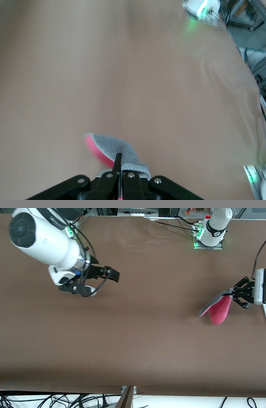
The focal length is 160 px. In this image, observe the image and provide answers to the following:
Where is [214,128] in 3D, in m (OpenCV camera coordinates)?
(0.274, 0.091, 0.547)

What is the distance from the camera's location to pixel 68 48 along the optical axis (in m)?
0.580

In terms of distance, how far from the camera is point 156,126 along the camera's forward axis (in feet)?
1.631

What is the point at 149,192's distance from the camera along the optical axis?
0.104 metres

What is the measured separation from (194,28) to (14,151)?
34.93 inches

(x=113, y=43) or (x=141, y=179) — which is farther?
(x=113, y=43)

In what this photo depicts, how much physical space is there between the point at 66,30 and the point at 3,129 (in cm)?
41.8

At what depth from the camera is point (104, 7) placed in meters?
0.739

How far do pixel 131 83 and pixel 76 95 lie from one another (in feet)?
0.616

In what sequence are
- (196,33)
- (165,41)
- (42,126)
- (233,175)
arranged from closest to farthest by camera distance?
1. (42,126)
2. (233,175)
3. (165,41)
4. (196,33)

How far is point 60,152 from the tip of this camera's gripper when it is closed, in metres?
0.296

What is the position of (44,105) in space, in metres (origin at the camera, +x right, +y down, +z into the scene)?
(-0.255, 0.011, 0.454)

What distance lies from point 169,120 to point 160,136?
0.068 metres

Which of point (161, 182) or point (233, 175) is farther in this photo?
point (233, 175)

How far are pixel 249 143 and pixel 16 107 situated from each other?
0.739m

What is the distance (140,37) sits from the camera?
68.9 centimetres

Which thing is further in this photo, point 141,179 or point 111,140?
point 111,140

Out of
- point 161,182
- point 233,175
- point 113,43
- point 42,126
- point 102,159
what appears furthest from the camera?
point 113,43

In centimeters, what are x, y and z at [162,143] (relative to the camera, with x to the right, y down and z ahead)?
(8.2, 12.2, 47.3)

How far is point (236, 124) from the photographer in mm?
577

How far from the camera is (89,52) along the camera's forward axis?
1.935 ft

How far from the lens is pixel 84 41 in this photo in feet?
2.002

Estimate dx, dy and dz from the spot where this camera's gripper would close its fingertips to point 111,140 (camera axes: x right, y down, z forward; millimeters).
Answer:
(-15, -20, 14)

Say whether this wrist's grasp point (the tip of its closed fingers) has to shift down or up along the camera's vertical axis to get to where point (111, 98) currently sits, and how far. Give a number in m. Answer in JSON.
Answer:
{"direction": "up", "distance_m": 0.071}

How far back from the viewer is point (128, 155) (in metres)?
0.154

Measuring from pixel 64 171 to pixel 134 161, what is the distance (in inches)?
11.89

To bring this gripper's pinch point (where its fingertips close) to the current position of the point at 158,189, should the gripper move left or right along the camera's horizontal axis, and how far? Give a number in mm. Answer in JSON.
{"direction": "right", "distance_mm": 26}
